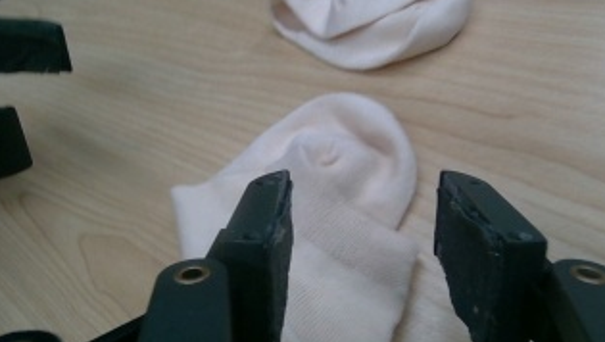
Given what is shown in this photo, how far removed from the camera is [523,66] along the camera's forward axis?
176mm

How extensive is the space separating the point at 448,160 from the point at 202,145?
116 mm

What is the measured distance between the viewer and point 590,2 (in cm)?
18.6

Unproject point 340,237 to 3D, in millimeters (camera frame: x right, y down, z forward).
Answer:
(12, 21, 131)

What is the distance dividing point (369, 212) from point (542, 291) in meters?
0.079

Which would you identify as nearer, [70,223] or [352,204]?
[352,204]

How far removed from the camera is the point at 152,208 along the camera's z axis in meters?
0.193

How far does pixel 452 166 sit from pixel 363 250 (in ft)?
0.188

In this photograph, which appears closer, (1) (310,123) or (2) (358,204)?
(2) (358,204)

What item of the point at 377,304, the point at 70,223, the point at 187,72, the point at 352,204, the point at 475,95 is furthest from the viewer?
the point at 187,72

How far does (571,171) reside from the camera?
14.1 centimetres

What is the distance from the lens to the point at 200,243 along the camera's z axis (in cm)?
16.4

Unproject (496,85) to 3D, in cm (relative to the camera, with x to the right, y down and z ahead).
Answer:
(8.3, -3.7, 17.4)

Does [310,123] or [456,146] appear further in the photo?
[310,123]

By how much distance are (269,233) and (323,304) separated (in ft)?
0.159

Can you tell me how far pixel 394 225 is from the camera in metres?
0.141

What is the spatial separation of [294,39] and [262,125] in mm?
61

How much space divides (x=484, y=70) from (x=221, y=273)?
160mm

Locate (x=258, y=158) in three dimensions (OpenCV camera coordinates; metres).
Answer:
(-0.019, -0.005, 0.186)

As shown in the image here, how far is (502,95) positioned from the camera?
17.0 cm

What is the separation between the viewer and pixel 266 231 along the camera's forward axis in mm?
70

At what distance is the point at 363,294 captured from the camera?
0.371ft

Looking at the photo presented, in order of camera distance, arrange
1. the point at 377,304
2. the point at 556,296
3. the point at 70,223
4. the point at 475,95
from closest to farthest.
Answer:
the point at 556,296, the point at 377,304, the point at 475,95, the point at 70,223
